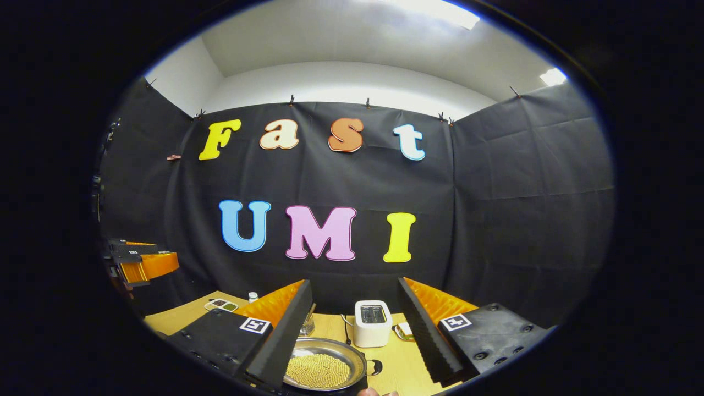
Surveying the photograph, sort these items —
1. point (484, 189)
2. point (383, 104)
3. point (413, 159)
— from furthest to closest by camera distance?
point (383, 104)
point (413, 159)
point (484, 189)

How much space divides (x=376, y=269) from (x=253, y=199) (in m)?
0.804

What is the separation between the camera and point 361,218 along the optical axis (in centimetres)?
91.7

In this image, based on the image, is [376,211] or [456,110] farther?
[456,110]

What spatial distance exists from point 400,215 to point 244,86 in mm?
1715

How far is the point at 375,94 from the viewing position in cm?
127.0

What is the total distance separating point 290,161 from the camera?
36.61 inches

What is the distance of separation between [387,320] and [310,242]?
0.577 metres

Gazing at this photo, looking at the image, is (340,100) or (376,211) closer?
(376,211)

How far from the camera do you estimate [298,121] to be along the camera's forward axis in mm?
963

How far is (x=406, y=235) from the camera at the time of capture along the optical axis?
926 mm

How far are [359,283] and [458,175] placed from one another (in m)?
0.952

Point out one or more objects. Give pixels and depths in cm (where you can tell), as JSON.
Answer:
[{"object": "small divided dish", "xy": [221, 304]}, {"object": "pot", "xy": [324, 368]}, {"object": "white toaster", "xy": [372, 323], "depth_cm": 44.5}, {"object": "side handle", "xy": [377, 367]}]

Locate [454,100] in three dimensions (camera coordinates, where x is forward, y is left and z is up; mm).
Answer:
(1492, -1194, 1359)

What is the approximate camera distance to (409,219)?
3.086 ft

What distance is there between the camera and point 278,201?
0.895 meters

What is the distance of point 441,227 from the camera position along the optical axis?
0.952m

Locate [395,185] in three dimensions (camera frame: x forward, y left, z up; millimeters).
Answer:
(960, -235, 108)
